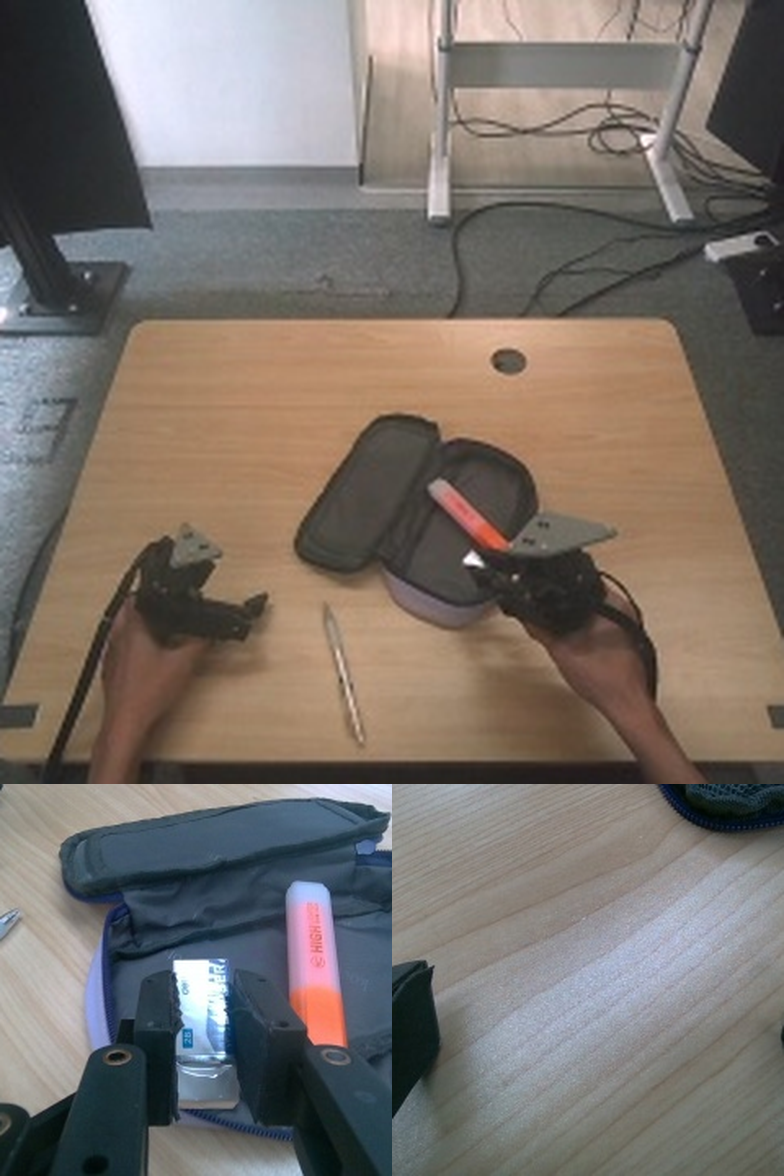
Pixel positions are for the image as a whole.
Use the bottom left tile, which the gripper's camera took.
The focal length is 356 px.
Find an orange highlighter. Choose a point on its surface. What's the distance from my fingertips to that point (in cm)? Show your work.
Where the fingertips would meet: at (200, 1000), depth: about 11.2 cm
Orange highlighter: at (315, 962), depth: about 18.3 cm
Ahead = object depth - fingertip depth = 18.3 - 11.2 = 7.1 cm
Right of the fingertips: about 6.5 cm
Down from the fingertips: about -1.5 cm
Distance = sqrt(ahead^2 + right^2 + down^2) = sqrt(7.1^2 + 6.5^2 + (-1.5)^2) = 9.7 cm
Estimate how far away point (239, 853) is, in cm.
21.7
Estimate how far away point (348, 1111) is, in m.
0.055
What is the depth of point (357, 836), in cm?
22.4
